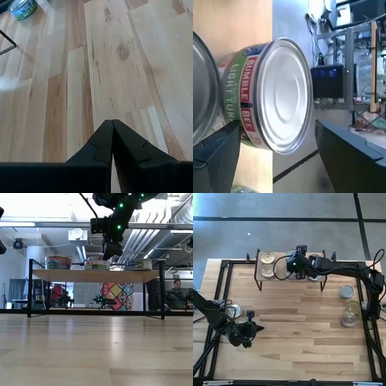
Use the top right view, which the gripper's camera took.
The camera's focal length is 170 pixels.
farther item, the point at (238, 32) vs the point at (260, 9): the point at (260, 9)
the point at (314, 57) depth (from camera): 2.96 metres
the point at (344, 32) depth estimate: 3.06 metres
